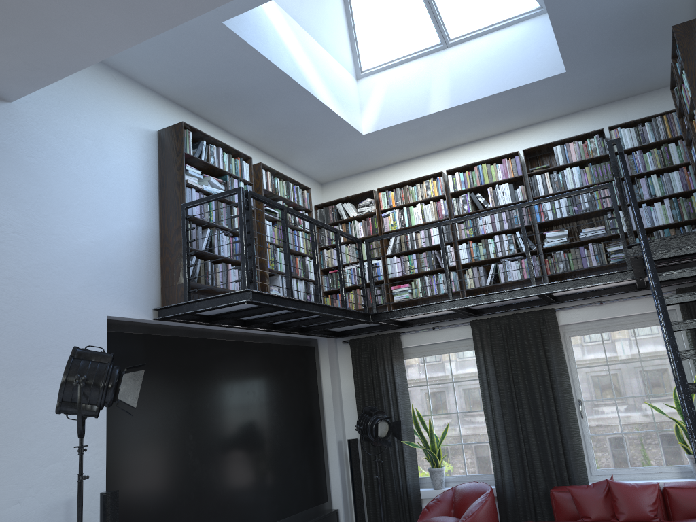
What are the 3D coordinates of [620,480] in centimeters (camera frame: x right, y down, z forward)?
(273, 244, 604)

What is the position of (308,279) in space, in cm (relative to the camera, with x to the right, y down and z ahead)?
(-44, 48, 673)

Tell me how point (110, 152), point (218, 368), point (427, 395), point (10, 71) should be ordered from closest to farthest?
point (10, 71) < point (110, 152) < point (218, 368) < point (427, 395)

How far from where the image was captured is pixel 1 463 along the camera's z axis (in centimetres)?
355

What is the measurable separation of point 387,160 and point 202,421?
3913mm

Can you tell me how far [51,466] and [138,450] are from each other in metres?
0.86

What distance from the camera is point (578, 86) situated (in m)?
6.24

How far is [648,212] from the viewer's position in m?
6.04

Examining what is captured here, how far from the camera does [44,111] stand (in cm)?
437

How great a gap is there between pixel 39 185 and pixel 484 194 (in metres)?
4.77

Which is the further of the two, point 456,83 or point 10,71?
point 456,83

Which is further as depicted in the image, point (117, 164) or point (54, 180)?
point (117, 164)

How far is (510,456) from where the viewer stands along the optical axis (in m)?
6.31

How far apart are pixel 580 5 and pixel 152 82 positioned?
369 centimetres

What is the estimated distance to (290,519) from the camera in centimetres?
617

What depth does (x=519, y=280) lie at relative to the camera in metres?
6.47

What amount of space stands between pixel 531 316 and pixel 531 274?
0.90 metres

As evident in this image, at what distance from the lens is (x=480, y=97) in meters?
6.27

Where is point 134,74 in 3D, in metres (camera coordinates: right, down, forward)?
(-1.84, -1.40, 5.20)

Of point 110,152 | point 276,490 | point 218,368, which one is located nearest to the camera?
point 110,152

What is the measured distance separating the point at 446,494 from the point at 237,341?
8.98 ft

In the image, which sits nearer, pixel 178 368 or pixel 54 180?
pixel 54 180

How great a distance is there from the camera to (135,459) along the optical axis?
4584 millimetres
